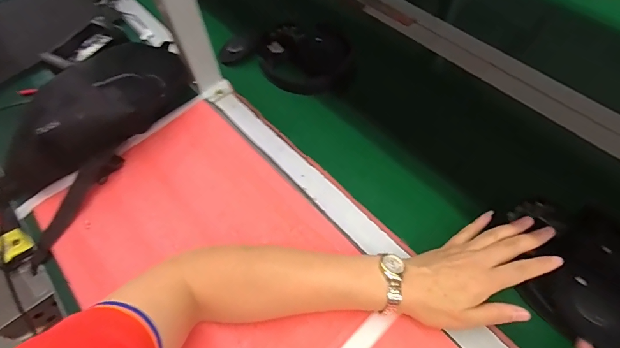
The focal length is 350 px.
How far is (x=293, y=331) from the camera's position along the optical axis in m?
0.367

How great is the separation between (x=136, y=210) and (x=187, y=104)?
191mm

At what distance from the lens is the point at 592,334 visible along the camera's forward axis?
0.344 meters

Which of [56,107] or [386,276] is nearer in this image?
[386,276]

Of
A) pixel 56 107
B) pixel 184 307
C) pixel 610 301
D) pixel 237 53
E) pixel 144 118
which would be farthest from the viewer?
pixel 237 53

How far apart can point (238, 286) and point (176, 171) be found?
8.61 inches

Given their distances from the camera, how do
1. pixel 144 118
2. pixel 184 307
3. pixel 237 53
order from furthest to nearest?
pixel 237 53 > pixel 144 118 > pixel 184 307

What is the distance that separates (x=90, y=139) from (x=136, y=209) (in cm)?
12.2

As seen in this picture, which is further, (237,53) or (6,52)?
(6,52)

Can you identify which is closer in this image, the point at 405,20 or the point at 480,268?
the point at 480,268

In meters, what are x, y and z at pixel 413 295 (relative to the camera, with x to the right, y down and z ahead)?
(0.098, 0.116, 0.338)

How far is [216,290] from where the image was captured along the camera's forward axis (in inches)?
13.10

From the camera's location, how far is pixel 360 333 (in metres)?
0.363

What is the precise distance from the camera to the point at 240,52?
62.2 cm

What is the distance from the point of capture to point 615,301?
0.353 metres

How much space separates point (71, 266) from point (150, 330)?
219mm

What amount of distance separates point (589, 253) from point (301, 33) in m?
0.500

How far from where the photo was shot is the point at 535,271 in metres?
0.335

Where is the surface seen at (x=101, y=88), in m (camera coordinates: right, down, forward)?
(-0.284, -0.117, 0.482)

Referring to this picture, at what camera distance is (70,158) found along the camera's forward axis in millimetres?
489

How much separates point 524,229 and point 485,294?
0.281 ft

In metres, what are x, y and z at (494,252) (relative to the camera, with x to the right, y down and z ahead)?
(0.181, 0.077, 0.348)

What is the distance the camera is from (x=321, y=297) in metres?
0.345
